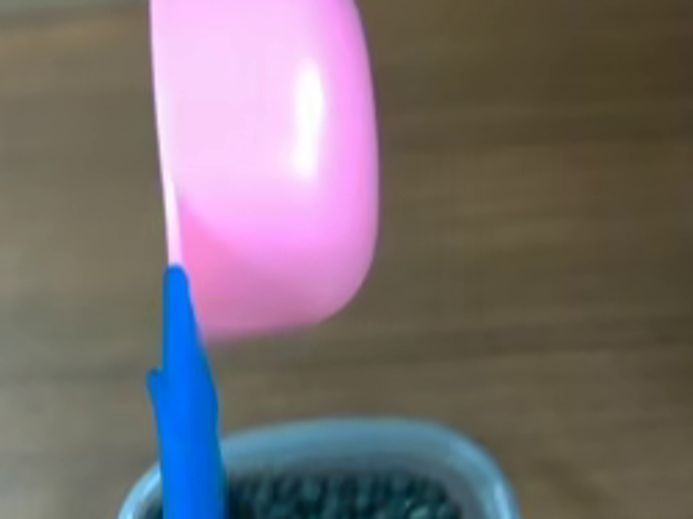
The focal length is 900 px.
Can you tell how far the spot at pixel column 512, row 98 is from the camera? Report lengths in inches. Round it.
21 inches

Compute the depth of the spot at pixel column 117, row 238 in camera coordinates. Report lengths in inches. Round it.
19 inches

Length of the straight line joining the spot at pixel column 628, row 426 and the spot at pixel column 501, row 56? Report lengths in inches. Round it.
9 inches

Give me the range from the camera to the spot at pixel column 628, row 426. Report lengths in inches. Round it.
18 inches

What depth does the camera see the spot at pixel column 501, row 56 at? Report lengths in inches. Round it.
21 inches

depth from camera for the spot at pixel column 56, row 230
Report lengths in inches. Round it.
19 inches

